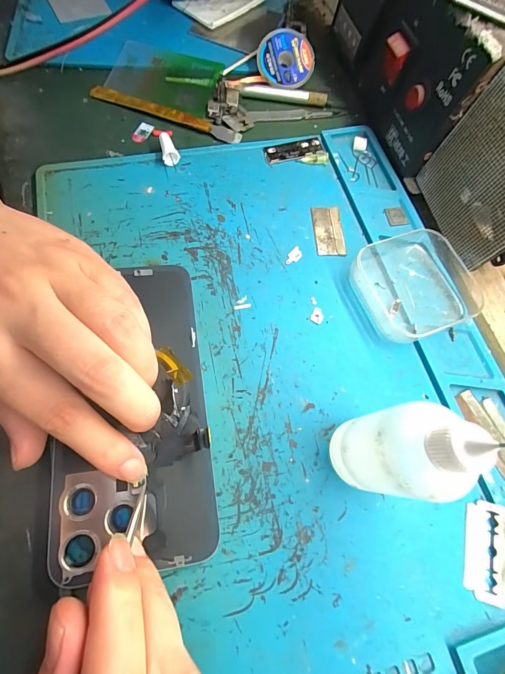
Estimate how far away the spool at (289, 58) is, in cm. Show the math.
Opposite edges: (285, 27), (285, 88)
Real span across the view ≈ 4.8 cm
Span in pixels = 88 - 27 = 61 px
Focal length ≈ 330 px
Depth = focal length × real span / span in pixels = 330 × 4.8 / 61 = 26.0 cm
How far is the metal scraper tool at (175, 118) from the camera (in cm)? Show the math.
Opposite edges: (91, 89), (241, 139)
Real span across the view ≈ 11.9 cm
Span in pixels = √((241 - 91)² + (139 - 89)²) = 158 px
Depth = focal length × real span / span in pixels = 330 × 11.9 / 158 = 24.9 cm
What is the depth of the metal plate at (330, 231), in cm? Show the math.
Opposite edges: (324, 207), (332, 256)
Real span across the view ≈ 3.3 cm
Span in pixels = √((332 - 324)² + (256 - 207)²) = 50 px
Depth = focal length × real span / span in pixels = 330 × 3.3 / 50 = 21.8 cm
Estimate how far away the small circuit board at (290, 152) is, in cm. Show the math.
Opposite edges: (265, 158), (324, 148)
Real span across the view ≈ 4.4 cm
Span in pixels = √((324 - 265)² + (158 - 148)²) = 60 px
Depth = focal length × real span / span in pixels = 330 × 4.4 / 60 = 24.2 cm
